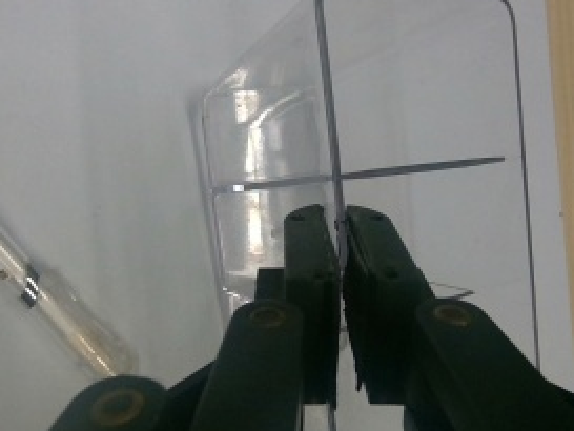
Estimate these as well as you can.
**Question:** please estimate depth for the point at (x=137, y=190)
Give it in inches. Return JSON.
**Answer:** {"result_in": 7.2}

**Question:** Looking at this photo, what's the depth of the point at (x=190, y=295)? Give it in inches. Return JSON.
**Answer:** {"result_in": 7.6}

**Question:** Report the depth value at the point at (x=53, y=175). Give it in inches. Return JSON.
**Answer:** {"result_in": 6.7}

